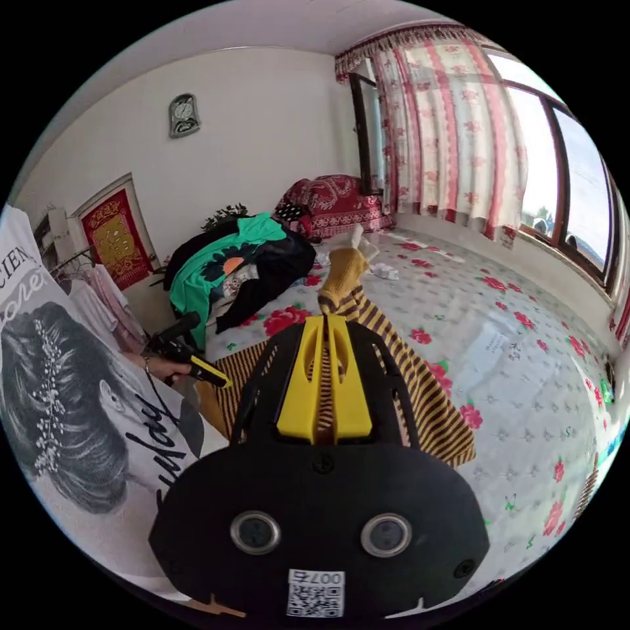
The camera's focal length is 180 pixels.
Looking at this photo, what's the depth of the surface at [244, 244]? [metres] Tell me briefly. In camera coordinates, the surface at [244, 244] has a depth of 0.715 metres.
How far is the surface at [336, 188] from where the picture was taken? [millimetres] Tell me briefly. From the viewpoint of this photo, the surface at [336, 188] is 1415 millimetres away.
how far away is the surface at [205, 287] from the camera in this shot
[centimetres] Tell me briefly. Along the camera's viewing axis, the surface at [205, 287] is 64.8 centimetres out.
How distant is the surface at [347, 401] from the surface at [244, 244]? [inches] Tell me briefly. The distance of the surface at [244, 244] from the surface at [347, 401] is about 32.0 inches.
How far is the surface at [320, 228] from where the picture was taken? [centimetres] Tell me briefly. The surface at [320, 228] has a depth from the camera of 152.6 centimetres.
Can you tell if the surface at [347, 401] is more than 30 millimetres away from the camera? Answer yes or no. Yes
